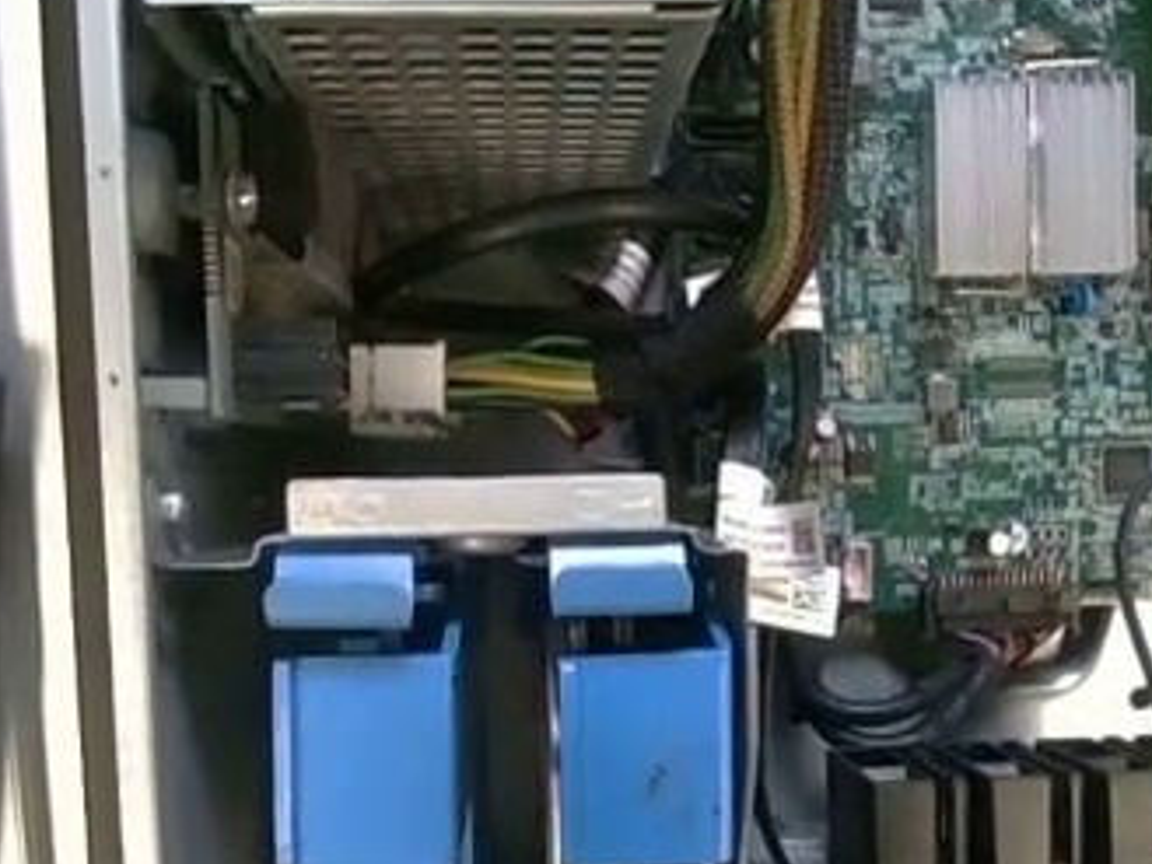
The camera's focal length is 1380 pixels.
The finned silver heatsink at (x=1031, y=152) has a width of 4.4 cm.
